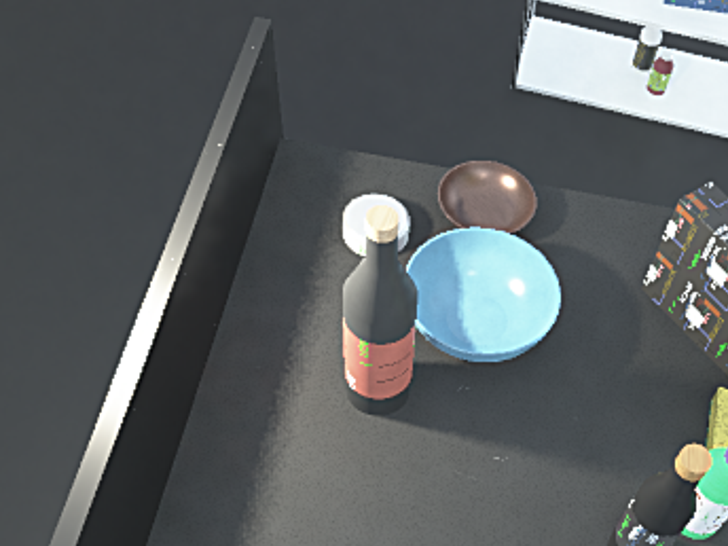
In the actual world, the bowl seen at (487,197) is how far from the bottle seen at (379,320)? (Unit: centimetres) Number only.
=> 42
Which is closer to the camera if you compare the bowl seen at (487,197) and the bottle seen at (379,320)?
=> bottle
Straight-line distance, pixel (466,212) to pixel (500,356)? (Unit: centimetres) Number only.
=> 28
